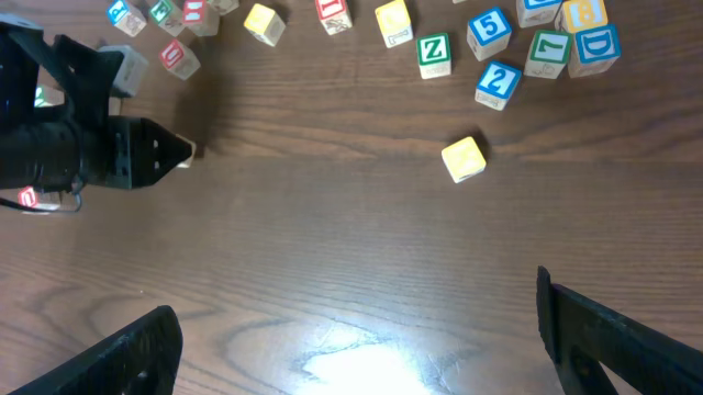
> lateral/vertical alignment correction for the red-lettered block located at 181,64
The gripper is lined up with the red-lettered block located at 181,64 once it moves 206 mm to the left and 38 mm up.
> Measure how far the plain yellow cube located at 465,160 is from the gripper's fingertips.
The gap between the jaw tips and the plain yellow cube located at 465,160 is about 260 mm.
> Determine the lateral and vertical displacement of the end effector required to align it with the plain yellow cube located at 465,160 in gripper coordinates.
To center the plain yellow cube located at 465,160 on the tool axis, the gripper moves 104 mm to the right and 34 mm down.
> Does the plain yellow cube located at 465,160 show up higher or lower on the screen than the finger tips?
In the frame, the plain yellow cube located at 465,160 appears higher than the finger tips.
